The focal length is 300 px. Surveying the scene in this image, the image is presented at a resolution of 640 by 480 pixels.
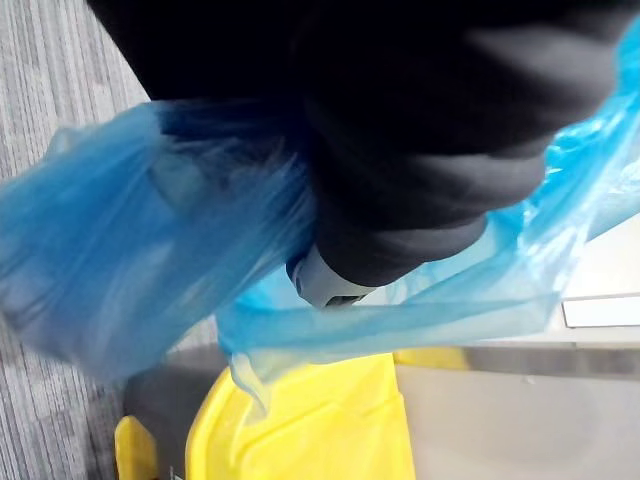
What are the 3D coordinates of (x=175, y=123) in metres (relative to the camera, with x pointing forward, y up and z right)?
(0.098, 0.040, -0.049)

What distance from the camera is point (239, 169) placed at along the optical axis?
98 millimetres

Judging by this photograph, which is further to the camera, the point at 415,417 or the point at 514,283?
the point at 415,417

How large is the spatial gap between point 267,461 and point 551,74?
320 millimetres

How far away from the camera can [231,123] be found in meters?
0.094

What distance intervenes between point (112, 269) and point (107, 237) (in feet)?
0.041

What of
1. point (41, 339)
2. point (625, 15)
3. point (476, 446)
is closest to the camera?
point (625, 15)

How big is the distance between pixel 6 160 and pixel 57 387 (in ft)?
1.216

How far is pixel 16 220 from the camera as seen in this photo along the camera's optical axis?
123 mm

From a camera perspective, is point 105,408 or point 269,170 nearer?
point 269,170

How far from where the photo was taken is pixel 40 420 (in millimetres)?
459

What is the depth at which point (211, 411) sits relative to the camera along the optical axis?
0.253 metres

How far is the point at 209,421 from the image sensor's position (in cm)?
25.0

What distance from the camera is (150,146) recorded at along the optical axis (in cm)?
10.2

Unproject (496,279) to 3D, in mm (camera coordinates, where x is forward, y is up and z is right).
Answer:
(139, -14, 77)

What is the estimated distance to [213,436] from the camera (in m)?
0.248

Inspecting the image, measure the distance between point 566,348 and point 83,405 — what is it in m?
0.714

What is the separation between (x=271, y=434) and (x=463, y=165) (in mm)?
296

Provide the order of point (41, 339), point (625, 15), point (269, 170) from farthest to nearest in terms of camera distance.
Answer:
point (41, 339), point (269, 170), point (625, 15)

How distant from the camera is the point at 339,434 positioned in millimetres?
331

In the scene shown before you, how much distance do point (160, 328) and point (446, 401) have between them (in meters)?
0.434

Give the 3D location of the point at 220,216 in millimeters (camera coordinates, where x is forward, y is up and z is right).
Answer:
(106, 11, -38)

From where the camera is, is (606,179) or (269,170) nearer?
(269,170)
